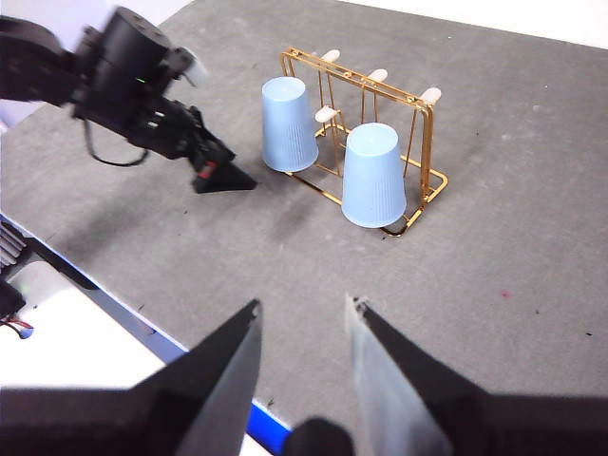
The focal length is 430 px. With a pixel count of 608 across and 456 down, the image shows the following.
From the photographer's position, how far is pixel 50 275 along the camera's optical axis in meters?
0.60

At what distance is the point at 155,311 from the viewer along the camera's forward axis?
546mm

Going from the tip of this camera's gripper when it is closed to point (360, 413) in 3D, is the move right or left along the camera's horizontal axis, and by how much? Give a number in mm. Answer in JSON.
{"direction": "right", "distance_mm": 49}

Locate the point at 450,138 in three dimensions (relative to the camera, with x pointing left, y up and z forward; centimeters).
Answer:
(-21.1, 13.5, 65.2)

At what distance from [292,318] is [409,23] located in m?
0.65

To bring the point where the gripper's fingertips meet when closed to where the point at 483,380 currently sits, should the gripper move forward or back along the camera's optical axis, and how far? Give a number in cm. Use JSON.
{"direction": "forward", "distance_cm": 32.1}

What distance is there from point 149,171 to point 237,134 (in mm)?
157

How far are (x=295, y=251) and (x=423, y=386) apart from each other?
492 millimetres

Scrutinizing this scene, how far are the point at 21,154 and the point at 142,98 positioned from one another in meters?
0.49

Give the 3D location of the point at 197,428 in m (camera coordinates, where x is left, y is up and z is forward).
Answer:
(0.020, -0.035, 0.074)

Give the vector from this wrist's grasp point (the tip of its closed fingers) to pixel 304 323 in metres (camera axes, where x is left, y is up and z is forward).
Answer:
(0.009, -0.086, 0.386)

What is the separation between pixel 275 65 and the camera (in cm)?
83.2

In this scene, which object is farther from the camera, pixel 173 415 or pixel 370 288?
pixel 370 288

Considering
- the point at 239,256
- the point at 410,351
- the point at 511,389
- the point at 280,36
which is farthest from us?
the point at 280,36

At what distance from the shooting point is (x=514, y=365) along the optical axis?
0.45 metres

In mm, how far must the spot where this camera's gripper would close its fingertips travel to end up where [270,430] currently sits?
376

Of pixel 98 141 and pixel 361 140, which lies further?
pixel 98 141

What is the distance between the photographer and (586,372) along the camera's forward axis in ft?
1.43

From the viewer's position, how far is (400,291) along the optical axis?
0.52 m

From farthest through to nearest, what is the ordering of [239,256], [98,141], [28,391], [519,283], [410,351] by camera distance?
1. [98,141]
2. [239,256]
3. [519,283]
4. [410,351]
5. [28,391]

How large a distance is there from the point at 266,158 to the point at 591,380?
447 millimetres

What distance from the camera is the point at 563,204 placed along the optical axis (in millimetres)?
554

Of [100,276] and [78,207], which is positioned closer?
[100,276]

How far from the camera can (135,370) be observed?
19.86 inches

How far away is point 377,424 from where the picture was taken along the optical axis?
10.2 cm

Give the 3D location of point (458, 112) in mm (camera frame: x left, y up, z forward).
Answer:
(-233, 181, 682)

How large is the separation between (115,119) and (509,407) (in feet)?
1.49
